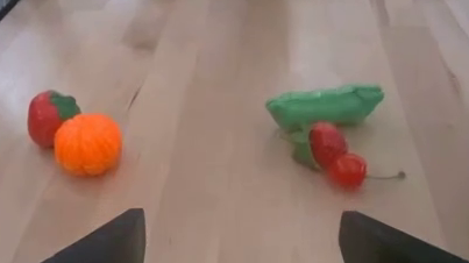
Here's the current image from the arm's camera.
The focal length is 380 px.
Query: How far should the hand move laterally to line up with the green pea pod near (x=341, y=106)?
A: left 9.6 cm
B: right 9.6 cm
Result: B
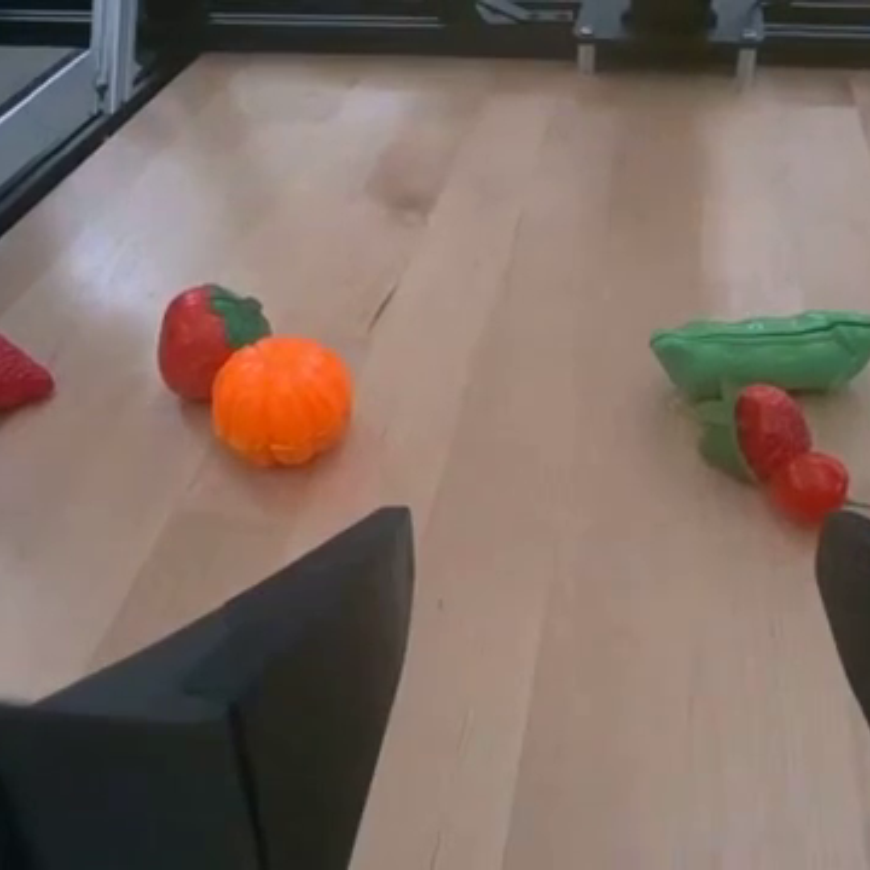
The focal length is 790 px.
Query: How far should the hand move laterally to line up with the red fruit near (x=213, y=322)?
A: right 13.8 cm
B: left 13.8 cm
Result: B
